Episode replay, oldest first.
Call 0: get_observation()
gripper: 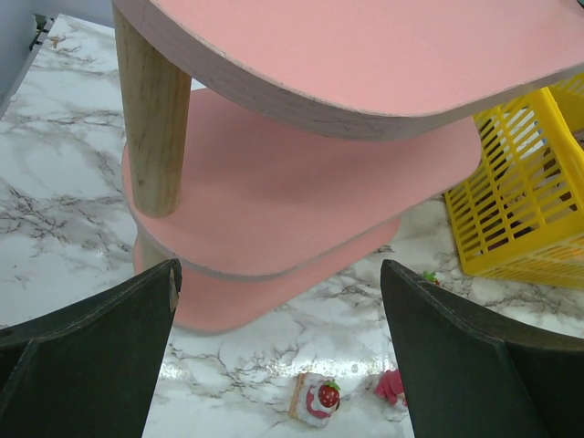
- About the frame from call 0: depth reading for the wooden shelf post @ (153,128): 173 mm
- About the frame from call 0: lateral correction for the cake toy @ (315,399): right
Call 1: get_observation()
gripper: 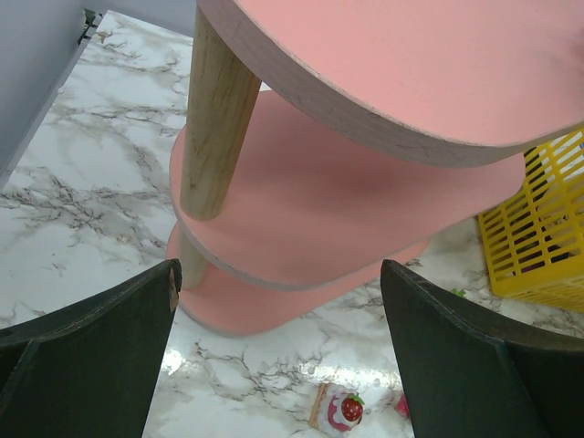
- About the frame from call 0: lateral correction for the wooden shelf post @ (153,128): left
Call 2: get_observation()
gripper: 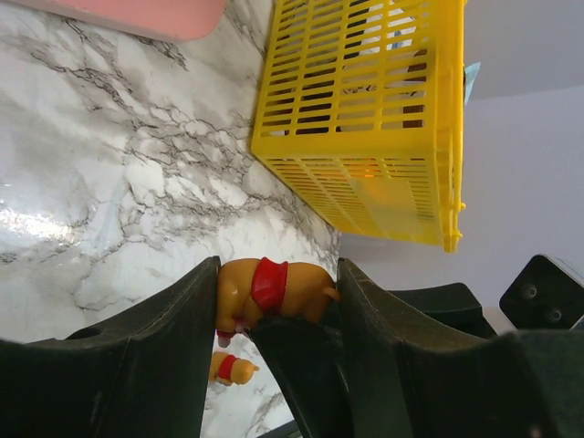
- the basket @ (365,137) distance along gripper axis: 219 mm
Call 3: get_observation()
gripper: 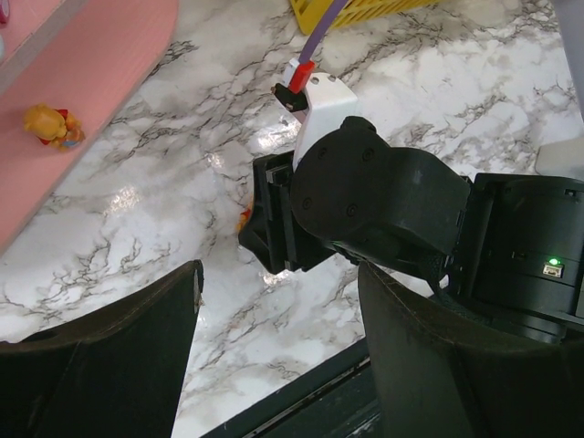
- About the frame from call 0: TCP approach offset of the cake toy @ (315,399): 13 mm
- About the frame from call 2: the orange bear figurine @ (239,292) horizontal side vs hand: left
